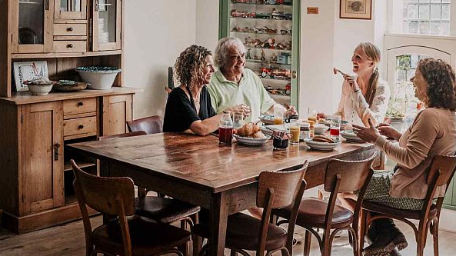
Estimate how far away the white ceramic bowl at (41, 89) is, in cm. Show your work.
Edge pixels: (27, 87), (53, 85)
Actual span ≈ 19.4 cm
Apparent span = √((53 − 27)² + (87 − 85)²) = 26 px
Focal length ≈ 650 px
Depth = focal length × actual span ÷ apparent span = 650 × 19.4 ÷ 26 = 485.0 cm
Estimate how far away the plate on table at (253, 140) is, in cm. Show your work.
Edge pixels: (233, 139), (269, 139)
Actual span ≈ 22.5 cm
Apparent span = 269 − 233 = 36 px
Depth = focal length × actual span ÷ apparent span = 650 × 22.5 ÷ 36 = 406.2 cm
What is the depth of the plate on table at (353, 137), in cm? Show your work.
Edge pixels: (340, 132), (362, 141)
Actual span ≈ 16.0 cm
Apparent span = √((362 − 340)² + (141 − 132)²) = 24 px
Depth = focal length × actual span ÷ apparent span = 650 × 16.0 ÷ 24 = 433.3 cm
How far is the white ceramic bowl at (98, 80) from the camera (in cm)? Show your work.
Edge pixels: (75, 69), (120, 72)
Actual span ≈ 37.1 cm
Apparent span = √((120 − 75)² + (72 − 69)²) = 45 px
Depth = focal length × actual span ÷ apparent span = 650 × 37.1 ÷ 45 = 535.9 cm
